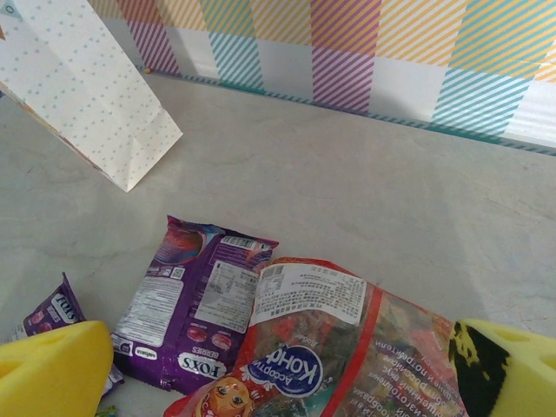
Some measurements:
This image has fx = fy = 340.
Input: Should an alarm that triggers when the purple packet near (178,336) is left of the gripper in the camera view stay silent?
Output: no
Input: If the image were flipped top to bottom before planning, on which side, right or left, would the paper bag near (64,67) appear?
Output: left
